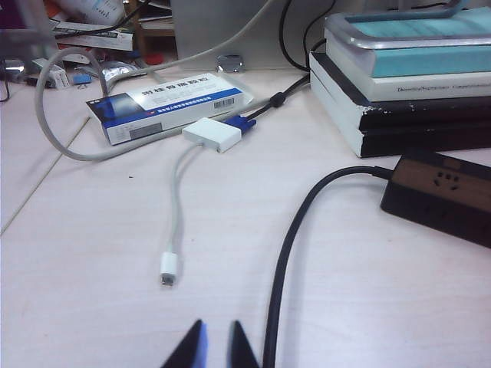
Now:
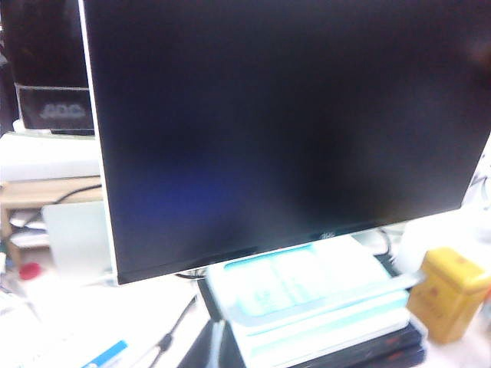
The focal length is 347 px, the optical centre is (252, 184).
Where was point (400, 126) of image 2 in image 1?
out of view
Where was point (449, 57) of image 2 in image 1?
out of view
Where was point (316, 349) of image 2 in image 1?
[453, 82]
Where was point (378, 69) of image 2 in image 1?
out of view
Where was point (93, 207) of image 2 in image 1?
out of view
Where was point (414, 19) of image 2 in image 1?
out of view
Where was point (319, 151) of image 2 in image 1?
out of view
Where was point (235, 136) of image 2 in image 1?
out of view
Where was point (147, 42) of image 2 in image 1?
out of view
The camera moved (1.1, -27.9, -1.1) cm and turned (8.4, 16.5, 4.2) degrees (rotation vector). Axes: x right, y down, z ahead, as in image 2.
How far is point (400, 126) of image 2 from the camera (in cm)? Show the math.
In image 1: out of view, so can't triangulate
Depth by eye: about 43.0 cm
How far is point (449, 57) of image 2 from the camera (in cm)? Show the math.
In image 1: out of view, so can't triangulate
Depth by eye: about 40.8 cm
